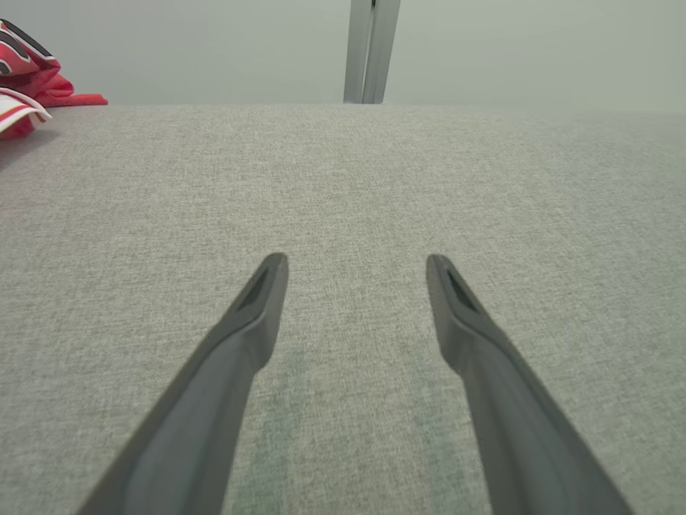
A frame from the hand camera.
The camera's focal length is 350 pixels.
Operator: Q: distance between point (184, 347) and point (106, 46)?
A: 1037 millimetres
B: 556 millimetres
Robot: B
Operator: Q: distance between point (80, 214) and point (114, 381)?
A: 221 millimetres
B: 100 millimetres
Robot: B
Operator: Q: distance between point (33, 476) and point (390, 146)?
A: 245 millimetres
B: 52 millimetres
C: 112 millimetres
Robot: A
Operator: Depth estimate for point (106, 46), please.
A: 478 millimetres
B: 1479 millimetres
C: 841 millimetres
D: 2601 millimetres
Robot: A
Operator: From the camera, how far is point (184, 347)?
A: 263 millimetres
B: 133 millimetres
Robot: B
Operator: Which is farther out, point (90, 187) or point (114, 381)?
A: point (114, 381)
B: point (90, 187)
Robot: B
